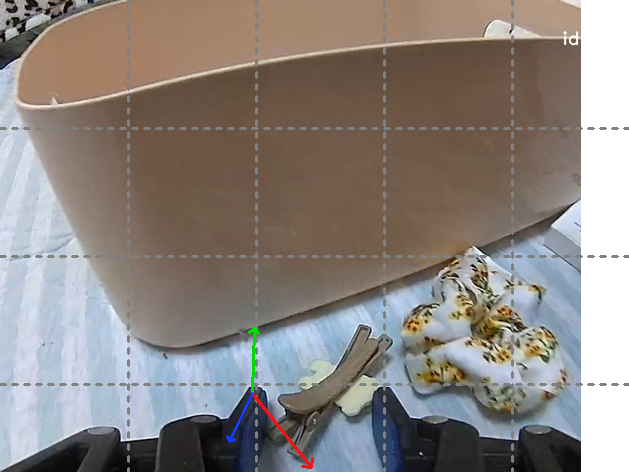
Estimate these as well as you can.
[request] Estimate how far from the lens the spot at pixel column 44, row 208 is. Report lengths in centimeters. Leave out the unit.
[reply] 27.3
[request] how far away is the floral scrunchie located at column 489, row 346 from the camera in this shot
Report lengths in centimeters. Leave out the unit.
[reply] 15.4
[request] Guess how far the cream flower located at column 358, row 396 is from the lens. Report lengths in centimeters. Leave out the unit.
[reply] 15.9
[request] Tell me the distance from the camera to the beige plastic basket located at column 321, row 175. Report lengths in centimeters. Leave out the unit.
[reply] 14.8
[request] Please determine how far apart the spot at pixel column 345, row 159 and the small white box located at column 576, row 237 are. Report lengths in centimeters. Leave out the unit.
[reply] 15.3
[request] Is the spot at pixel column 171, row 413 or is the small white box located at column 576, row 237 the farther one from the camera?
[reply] small white box located at column 576, row 237
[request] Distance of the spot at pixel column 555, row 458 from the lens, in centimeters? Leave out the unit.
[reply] 7.7
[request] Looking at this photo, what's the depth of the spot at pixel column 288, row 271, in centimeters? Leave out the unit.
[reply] 17.3
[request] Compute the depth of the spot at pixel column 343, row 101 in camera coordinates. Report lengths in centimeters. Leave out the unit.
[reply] 13.2
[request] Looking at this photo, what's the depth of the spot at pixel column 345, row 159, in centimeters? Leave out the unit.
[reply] 14.7
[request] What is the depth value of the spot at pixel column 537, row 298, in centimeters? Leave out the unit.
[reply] 17.2
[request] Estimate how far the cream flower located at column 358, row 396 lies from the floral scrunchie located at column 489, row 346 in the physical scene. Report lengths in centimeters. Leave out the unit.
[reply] 5.0
